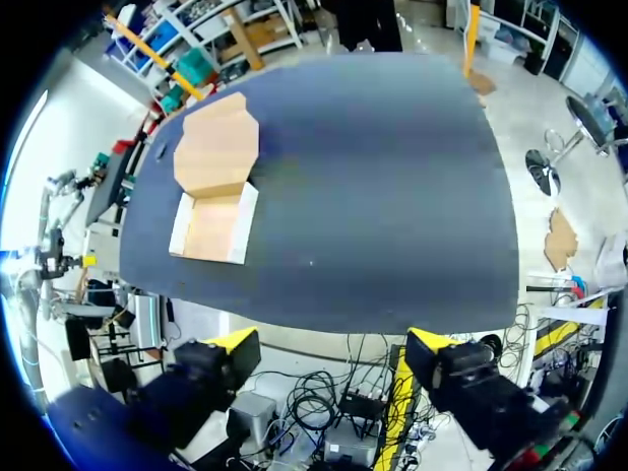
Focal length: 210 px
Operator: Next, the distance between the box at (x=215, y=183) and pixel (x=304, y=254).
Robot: 228 mm.
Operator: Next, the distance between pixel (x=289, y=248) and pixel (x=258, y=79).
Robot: 578 mm.
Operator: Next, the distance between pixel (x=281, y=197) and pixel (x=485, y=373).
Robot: 372 mm.
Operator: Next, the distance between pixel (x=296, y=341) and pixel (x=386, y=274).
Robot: 907 mm.
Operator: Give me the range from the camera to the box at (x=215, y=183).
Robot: 382 mm.
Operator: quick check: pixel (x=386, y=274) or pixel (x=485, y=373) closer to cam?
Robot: Pixel (x=485, y=373).
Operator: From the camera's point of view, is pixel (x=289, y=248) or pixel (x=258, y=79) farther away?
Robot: Pixel (x=258, y=79).
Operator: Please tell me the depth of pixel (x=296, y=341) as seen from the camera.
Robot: 1021 mm.
